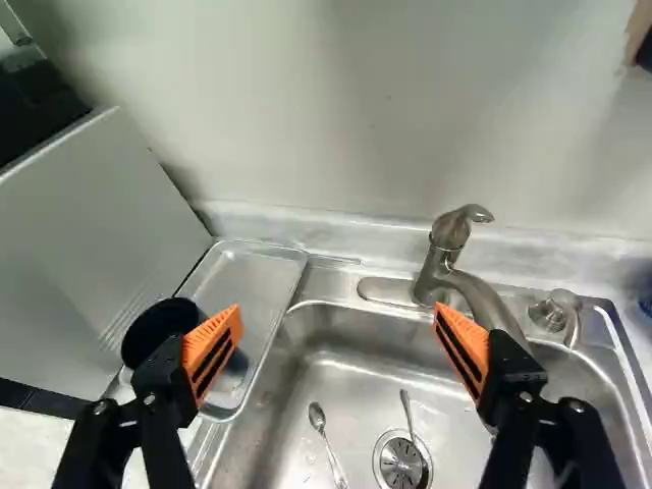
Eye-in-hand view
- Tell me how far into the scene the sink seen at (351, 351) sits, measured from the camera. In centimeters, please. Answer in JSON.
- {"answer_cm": 57.5}
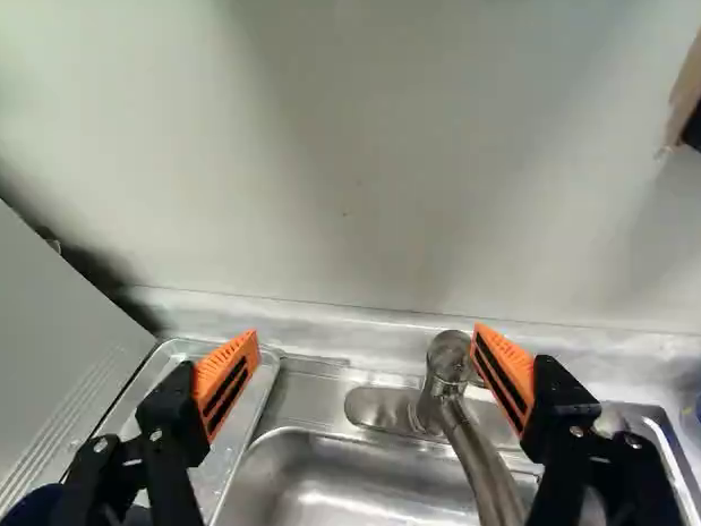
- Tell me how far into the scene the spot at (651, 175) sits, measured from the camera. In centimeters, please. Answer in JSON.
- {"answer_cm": 20.8}
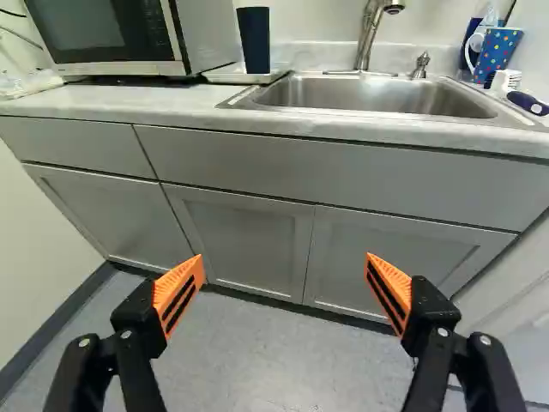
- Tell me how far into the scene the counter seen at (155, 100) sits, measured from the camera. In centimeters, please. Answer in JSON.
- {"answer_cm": 49.5}
